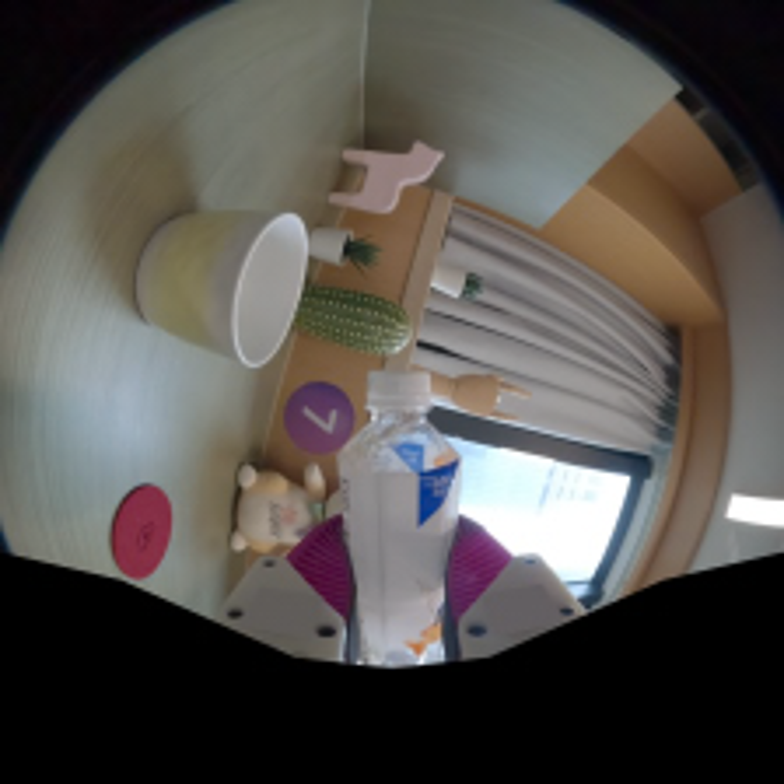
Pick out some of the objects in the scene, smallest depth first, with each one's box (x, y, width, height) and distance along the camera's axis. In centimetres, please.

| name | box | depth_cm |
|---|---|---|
| white paper cup | [136, 210, 172, 158] | 11.3 |
| beige plush toy | [231, 466, 95, 87] | 37.0 |
| pink dog figurine | [329, 140, 115, 74] | 37.9 |
| small potted plant | [308, 228, 74, 42] | 39.4 |
| green cactus | [294, 284, 119, 73] | 40.8 |
| purple round disc | [284, 382, 70, 73] | 48.2 |
| small potted plant | [430, 259, 53, 42] | 52.9 |
| wooden hand model | [413, 368, 119, 52] | 60.3 |
| gray curtain | [413, 206, 266, 246] | 85.1 |

